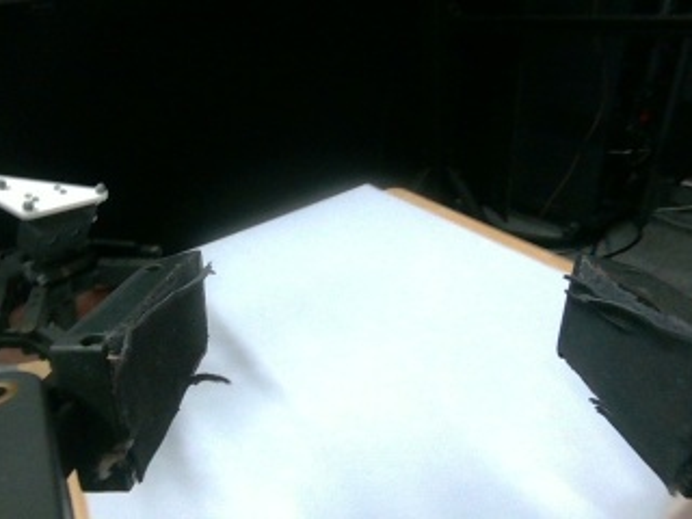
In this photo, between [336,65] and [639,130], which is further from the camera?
[639,130]

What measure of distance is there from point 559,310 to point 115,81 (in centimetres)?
107.9

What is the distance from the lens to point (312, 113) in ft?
4.710

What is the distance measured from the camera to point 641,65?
1.821 metres

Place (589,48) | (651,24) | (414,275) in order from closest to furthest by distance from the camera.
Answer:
(414,275) → (651,24) → (589,48)

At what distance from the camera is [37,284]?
324 mm

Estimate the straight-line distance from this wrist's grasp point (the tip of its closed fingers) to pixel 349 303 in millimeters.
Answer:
402

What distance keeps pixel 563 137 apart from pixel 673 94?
11.79 inches

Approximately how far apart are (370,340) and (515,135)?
1.331m

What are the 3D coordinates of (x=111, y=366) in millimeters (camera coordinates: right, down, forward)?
(-33, 15, 65)

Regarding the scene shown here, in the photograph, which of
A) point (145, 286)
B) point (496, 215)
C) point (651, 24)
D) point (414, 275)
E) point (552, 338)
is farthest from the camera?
point (496, 215)

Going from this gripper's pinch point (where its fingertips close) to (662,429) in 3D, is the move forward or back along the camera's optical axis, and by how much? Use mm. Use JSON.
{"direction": "back", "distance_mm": 38}

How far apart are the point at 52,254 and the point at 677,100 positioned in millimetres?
1617

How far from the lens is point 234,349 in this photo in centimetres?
46.7

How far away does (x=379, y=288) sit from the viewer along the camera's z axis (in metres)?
0.530

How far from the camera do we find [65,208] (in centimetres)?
32.6

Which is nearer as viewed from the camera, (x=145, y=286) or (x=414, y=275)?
(x=145, y=286)

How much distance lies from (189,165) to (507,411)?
1.112m

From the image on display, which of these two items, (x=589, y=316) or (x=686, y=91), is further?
(x=686, y=91)

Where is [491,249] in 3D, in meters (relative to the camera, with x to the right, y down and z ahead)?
(0.179, -0.012, 0.578)

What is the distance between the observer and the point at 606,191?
1.705 metres

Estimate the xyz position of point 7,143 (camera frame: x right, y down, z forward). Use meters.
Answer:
(-0.746, -0.255, 1.011)

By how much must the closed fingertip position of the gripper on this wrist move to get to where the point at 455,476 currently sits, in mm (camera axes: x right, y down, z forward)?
(71, 145, 219)

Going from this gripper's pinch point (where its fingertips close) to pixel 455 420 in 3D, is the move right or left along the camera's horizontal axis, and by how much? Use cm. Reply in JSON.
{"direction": "right", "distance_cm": 8.0}

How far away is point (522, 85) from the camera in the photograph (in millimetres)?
1484

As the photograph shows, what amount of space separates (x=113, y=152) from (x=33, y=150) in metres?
0.168

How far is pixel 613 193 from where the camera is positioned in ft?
5.678
